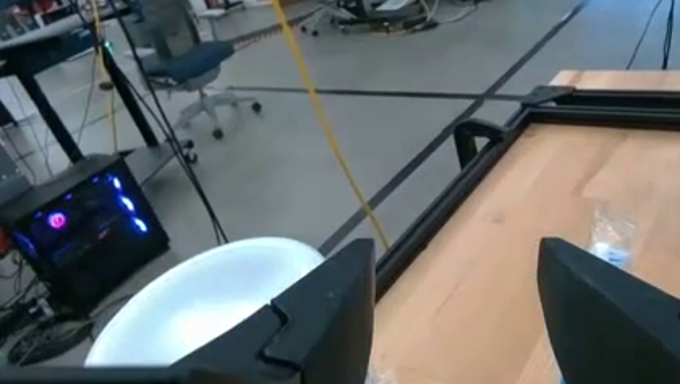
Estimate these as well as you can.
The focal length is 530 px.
The depth of the spot at pixel 153,55 exceeds that of the spot at pixel 533,86 by 0.72 m.
A string stretched from the spot at pixel 533,86 to the spot at pixel 263,44 would measure 3.21 m.
The photo places the spot at pixel 183,247 at a depth of 2.49 m.
The nearer to the camera, of the spot at pixel 528,55 and the spot at pixel 379,217, is the spot at pixel 379,217.
The Euclidean distance from the spot at pixel 153,55 to the spot at pixel 219,156 measures 0.81 m.
The vector from the spot at pixel 528,55 to the spot at pixel 379,217 has a length of 1.67 m.
Along the camera's viewing axis, the spot at pixel 219,156 is 3.29 m out.
